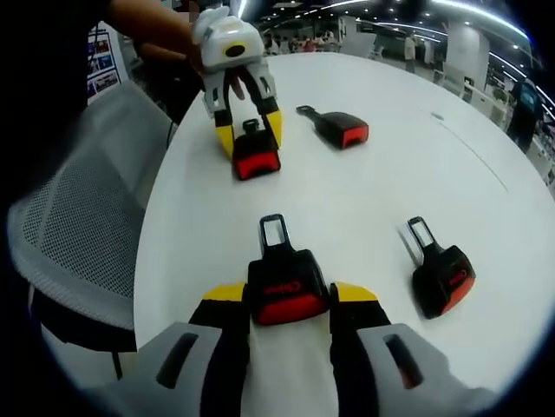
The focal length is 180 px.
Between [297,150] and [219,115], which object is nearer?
[219,115]

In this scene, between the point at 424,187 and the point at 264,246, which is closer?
the point at 264,246

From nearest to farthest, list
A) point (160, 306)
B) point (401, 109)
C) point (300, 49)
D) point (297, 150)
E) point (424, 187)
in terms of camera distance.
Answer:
point (160, 306)
point (424, 187)
point (297, 150)
point (401, 109)
point (300, 49)

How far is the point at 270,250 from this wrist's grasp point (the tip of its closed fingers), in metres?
0.03

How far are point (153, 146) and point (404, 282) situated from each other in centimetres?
52.4

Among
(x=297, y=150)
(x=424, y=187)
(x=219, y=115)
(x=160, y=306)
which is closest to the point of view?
(x=160, y=306)

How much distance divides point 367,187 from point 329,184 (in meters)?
0.04

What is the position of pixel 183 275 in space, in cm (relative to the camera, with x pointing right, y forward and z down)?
(-9.6, 14.8, 6.7)

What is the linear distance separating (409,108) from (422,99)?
0.18 meters

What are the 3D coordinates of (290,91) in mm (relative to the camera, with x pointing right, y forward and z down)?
(21, 438, -317)

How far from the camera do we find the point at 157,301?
0.13 m

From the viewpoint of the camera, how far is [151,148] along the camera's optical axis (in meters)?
0.35

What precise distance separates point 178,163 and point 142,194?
7.54 inches

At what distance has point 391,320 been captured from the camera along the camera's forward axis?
103 mm

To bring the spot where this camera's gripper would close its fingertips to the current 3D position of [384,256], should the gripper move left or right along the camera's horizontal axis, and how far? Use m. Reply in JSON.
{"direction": "right", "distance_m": 0.084}

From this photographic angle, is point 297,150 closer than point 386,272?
No

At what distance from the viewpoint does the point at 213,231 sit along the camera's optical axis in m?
0.18

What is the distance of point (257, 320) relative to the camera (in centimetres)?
10.3

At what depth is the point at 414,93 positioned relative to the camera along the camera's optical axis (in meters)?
0.43

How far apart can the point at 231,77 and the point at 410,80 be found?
87.9cm

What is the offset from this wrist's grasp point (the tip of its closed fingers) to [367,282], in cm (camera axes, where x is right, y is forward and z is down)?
(6.3, 0.1, -0.1)

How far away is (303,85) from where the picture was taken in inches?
18.58

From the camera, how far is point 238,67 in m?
0.19

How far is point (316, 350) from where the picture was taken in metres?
0.10

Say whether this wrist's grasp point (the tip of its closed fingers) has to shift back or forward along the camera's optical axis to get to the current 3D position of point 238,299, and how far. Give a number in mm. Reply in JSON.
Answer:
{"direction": "back", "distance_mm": 40}

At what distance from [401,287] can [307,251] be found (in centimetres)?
8.8

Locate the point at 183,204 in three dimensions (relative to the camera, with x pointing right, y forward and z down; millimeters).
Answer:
(-127, 209, -2)
